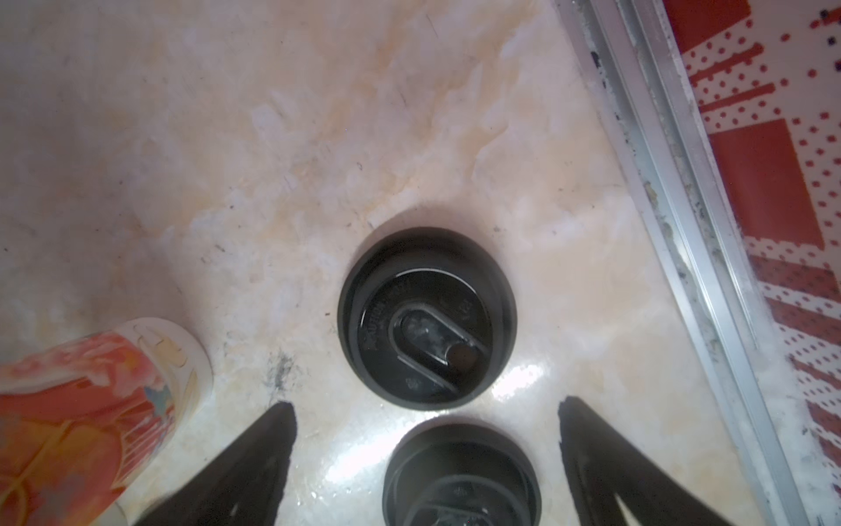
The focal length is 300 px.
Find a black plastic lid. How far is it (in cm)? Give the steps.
Position in the image: (427, 313)
Endpoints: (363, 255), (490, 383)
Apparent span = sqrt((490 - 363)^2 + (383 - 255)^2) = 180 px
Physical span ≈ 8.4 cm
Depth = focal length * physical span / apparent span = 300 * 8.4 / 180 = 14.0 cm
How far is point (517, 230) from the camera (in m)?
0.148
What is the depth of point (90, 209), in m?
0.152
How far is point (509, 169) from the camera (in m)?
0.143
